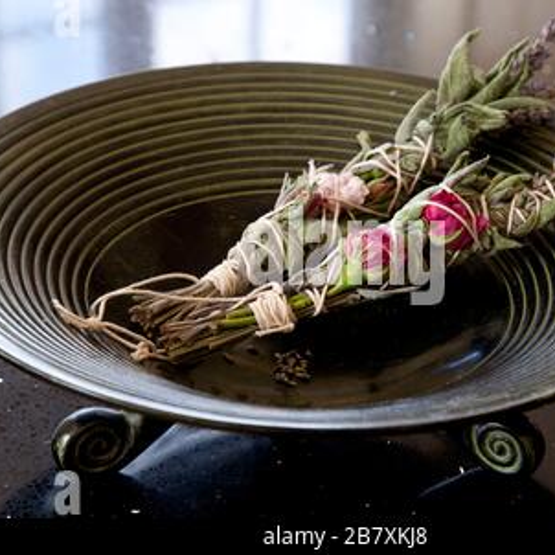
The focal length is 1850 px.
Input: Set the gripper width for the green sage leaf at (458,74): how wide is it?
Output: 0.015 m
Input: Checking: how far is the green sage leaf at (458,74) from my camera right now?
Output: 0.760 m
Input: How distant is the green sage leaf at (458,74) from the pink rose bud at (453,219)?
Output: 0.084 m
